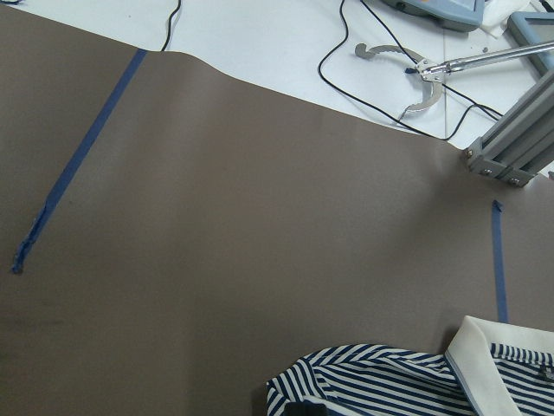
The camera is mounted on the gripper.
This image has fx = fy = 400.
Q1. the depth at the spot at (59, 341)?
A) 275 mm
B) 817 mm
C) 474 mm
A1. A) 275 mm

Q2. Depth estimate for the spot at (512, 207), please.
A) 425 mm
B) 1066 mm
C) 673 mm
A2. A) 425 mm

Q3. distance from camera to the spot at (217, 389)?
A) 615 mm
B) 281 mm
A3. B) 281 mm

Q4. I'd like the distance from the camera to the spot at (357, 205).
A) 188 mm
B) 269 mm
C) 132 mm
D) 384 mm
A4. D) 384 mm

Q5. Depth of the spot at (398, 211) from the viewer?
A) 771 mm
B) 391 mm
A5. B) 391 mm

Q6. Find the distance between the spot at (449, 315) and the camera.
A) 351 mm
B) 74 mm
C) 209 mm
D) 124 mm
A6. A) 351 mm

